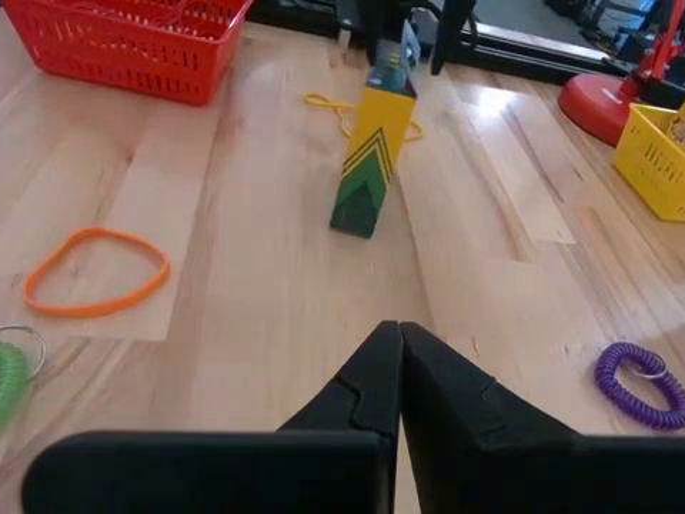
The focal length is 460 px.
Is the surface at column 156, row 103 more distant from the camera than 800 millimetres?
Answer:
no
In this picture, how far from the camera is the surface at column 608, row 239? Say it as you would aloud.
Answer:
three hundred fifty-seven millimetres
Of the surface at column 77, row 93 and the surface at column 214, row 194, which sits deeper in the scene?
Answer:
the surface at column 77, row 93
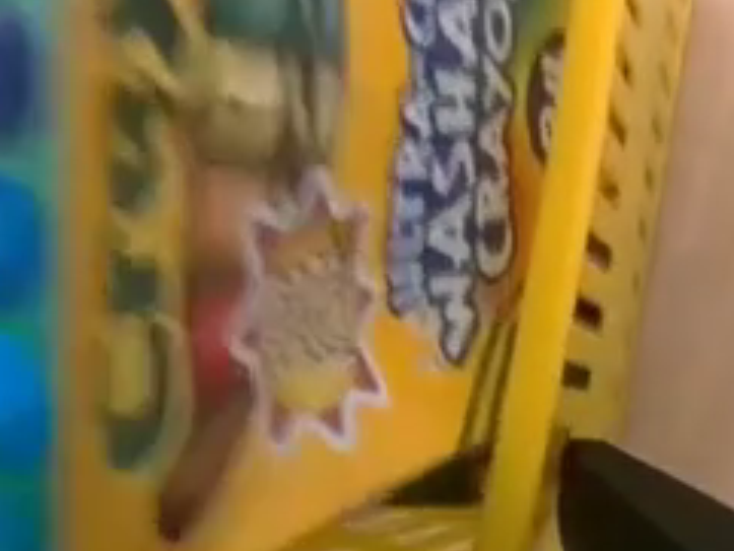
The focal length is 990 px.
Is the surface at column 647, row 38 more distant from the camera than 240 millimetres?
Answer:
no
In this picture, how far from the camera is the surface at column 616, row 108? Say it as you would aloud.
Answer:
one hundred seven millimetres
Of the surface at column 513, row 281 and the surface at column 622, row 436, which sits deeper in the scene?
Answer:
the surface at column 622, row 436
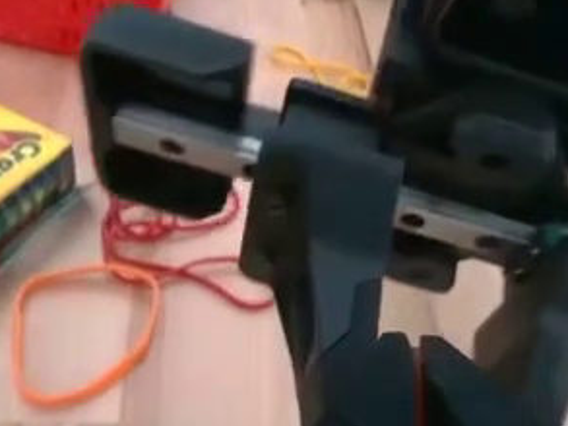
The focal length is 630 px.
Is the surface at column 49, row 26 more distant from the camera than 150 millimetres?
Answer:
yes
In this picture, how far from the camera is the surface at column 262, row 30? Say it as you would aloud.
Answer:
four hundred forty-one millimetres
Of the surface at column 173, row 177 and the surface at column 264, row 334, which sits deeper in the scene?
Answer:
the surface at column 264, row 334
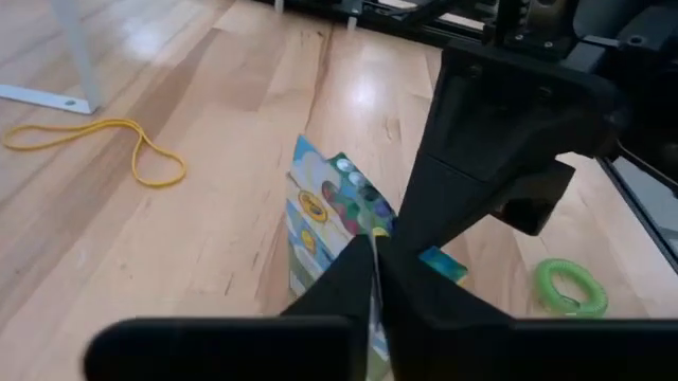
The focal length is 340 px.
Is the surface at column 181, row 225 more distant from the camera than 100 millimetres?
Answer:
yes
In this picture, how far from the camera is the surface at column 144, row 243? Say it as you would aloud.
Answer:
two hundred five millimetres
Of the surface at column 173, row 227 and the surface at column 451, row 298, which sits deeper in the scene?
Answer:
the surface at column 173, row 227
